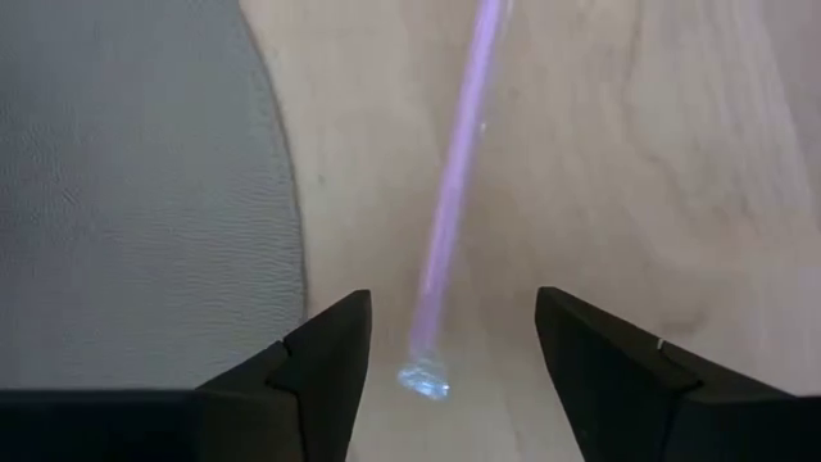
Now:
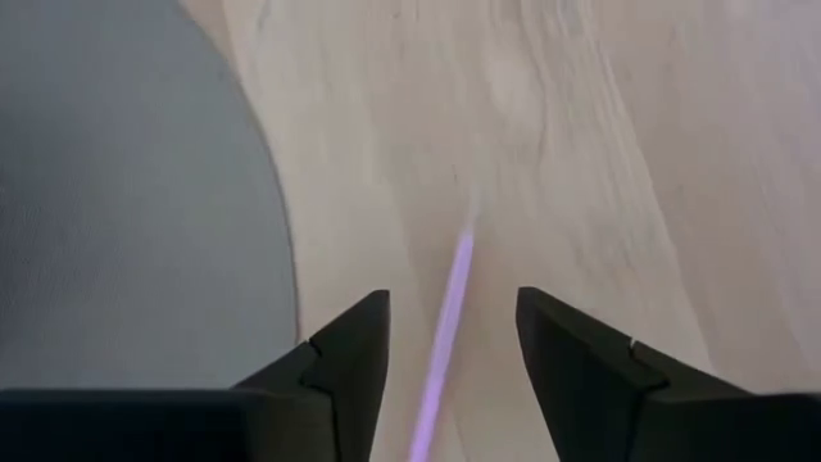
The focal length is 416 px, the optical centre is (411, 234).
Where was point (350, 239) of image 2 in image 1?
[377, 182]
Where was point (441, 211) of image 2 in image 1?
[497, 143]
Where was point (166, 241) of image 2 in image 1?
[136, 188]
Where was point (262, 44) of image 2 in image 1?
out of view
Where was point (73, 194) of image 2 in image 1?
[11, 127]
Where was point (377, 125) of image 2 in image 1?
[410, 28]
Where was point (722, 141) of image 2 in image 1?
out of view
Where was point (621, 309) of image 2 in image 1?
[733, 271]
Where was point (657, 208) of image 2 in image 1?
[788, 137]
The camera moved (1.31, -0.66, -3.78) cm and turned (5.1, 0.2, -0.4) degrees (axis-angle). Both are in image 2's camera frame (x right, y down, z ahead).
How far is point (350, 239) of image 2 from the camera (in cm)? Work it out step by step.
Same point in image 1: (377, 182)
Lens distortion: small
Corrected for the turn = (377, 182) rotated by (-5.1, -0.2, 0.4) degrees = (376, 219)
Shift in x = 376 - 350 = 26 px
Pixels from centre = 376 - 411 = -35 px
Depth = (focal length · move right - pixels from centre · move ahead) / shift = (416 · 1.31 - (-35) · (-3.78)) / 26 = (544.96 - 132.3) / 26 = 412.66 / 26 = 15.9 cm
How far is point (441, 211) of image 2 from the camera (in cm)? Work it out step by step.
Same point in image 1: (497, 143)
Lens distortion: small
Corrected for the turn = (497, 143) rotated by (-5.1, -0.2, 0.4) degrees = (495, 182)
Shift in x = 495 - 441 = 54 px
Pixels from centre = 495 - 411 = 84 px
Depth = (focal length · move right - pixels from centre · move ahead) / shift = (416 · 1.31 - 84 · (-3.78)) / 54 = (544.96 - (-317.52)) / 54 = 862.48 / 54 = 16.0 cm
